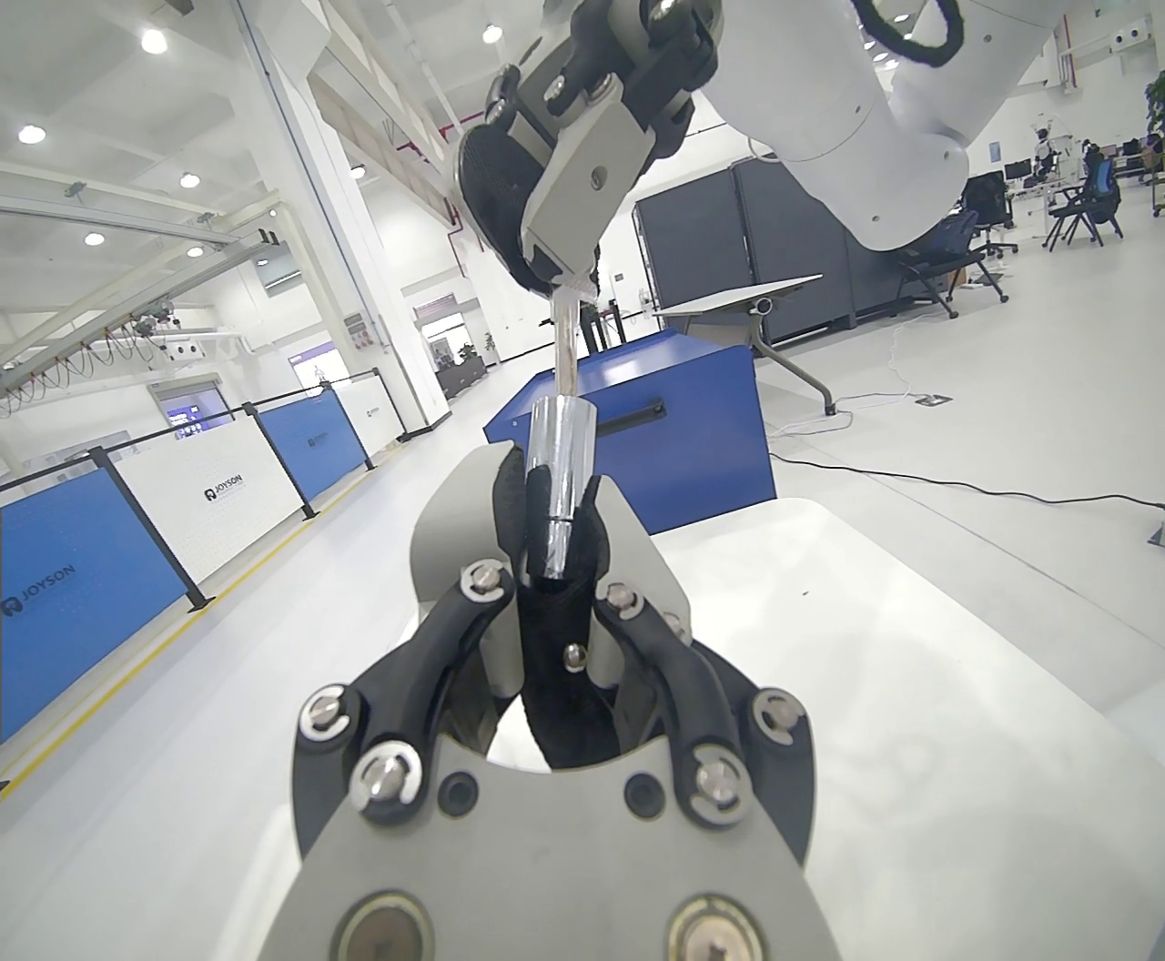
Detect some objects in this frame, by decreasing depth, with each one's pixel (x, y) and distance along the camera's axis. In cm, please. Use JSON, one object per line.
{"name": "white barrier panel", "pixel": [366, 402], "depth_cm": 566.8}
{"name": "blue barrier panel", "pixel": [314, 437], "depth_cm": 454.2}
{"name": "black office chair", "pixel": [986, 195], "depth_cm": 401.2}
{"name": "dark gray partition", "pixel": [875, 276], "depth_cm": 360.5}
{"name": "dark gray partition", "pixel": [693, 233], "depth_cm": 353.3}
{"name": "dark gray partition", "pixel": [790, 233], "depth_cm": 348.4}
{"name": "black office chair", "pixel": [943, 251], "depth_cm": 338.0}
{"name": "white barrier panel", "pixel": [213, 493], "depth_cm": 329.4}
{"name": "white folding table", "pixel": [731, 317], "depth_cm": 232.8}
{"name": "blue cabinet", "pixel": [682, 432], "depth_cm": 64.5}

